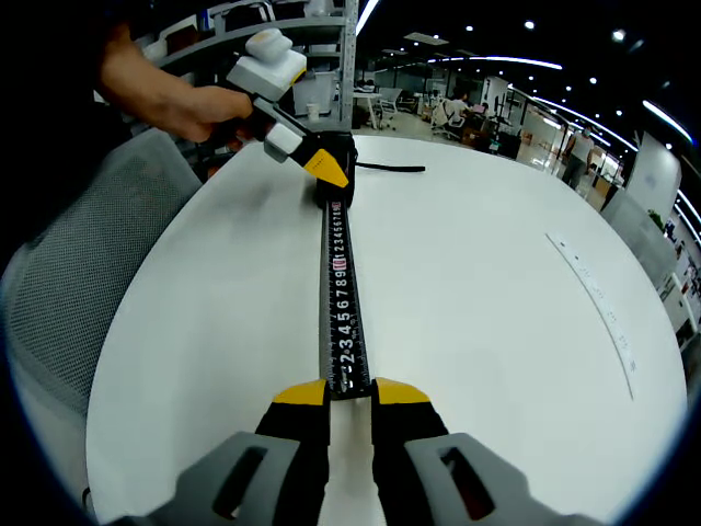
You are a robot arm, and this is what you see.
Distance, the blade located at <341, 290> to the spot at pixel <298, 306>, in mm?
36 mm.

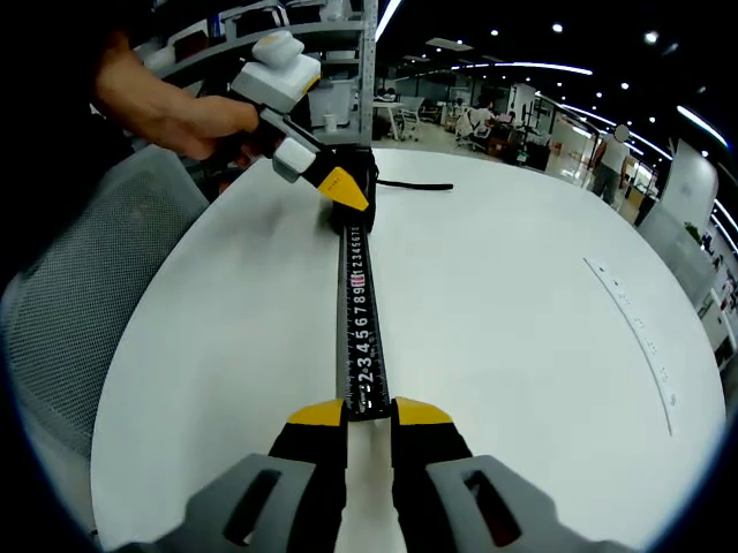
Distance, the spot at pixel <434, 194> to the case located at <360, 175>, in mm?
171 mm.

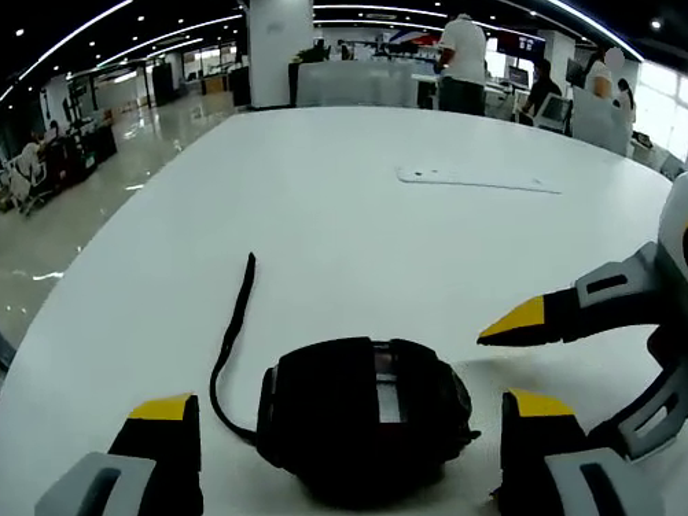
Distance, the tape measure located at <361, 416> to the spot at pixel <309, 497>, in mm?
90 mm.

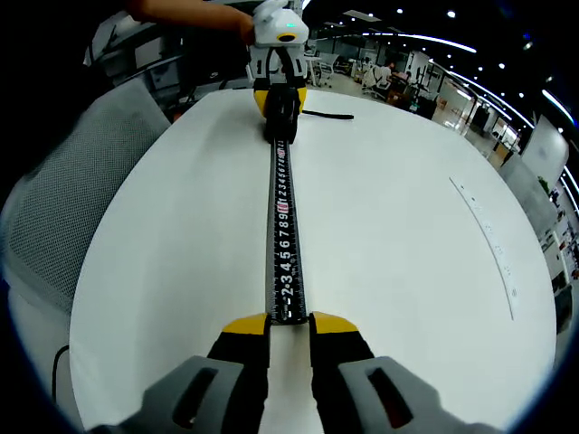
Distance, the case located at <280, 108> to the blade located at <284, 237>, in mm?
180 mm.

